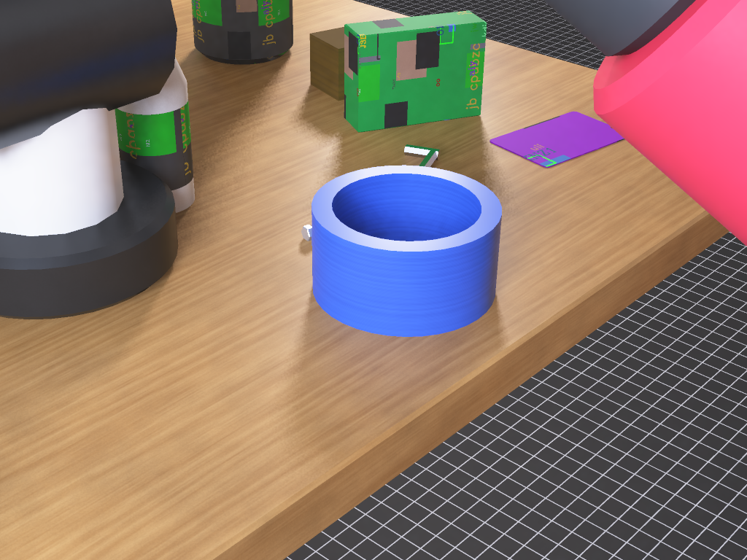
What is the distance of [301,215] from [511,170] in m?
0.146

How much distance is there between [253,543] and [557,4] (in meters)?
0.275

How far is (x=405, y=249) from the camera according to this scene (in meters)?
0.549

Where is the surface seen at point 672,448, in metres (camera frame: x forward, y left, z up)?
(1.455, -0.375, -0.212)

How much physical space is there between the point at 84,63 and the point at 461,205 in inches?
8.08

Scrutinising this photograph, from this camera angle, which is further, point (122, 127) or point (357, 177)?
point (122, 127)

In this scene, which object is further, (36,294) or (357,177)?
(357,177)

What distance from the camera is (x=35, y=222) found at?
0.578 metres

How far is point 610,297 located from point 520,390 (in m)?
0.939

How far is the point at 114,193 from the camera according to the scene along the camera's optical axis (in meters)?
0.600

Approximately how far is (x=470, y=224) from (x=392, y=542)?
0.764 meters

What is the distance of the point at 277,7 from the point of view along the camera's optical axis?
883mm

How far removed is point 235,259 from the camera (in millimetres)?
635

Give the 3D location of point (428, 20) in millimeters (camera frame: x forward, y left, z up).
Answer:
(782, -37, 175)

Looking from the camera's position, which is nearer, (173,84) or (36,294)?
(36,294)

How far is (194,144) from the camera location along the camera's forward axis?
76.7cm

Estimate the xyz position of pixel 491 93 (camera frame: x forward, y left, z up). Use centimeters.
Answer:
(85.4, -8.7, 13.7)

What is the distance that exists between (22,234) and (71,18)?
116 mm

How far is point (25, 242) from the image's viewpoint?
0.576m

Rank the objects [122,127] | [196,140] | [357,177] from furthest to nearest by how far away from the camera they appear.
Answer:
1. [196,140]
2. [122,127]
3. [357,177]

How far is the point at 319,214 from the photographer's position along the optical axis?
57.8 cm

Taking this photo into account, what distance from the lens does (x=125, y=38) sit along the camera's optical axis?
21.75 inches

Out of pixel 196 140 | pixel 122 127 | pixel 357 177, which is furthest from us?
pixel 196 140
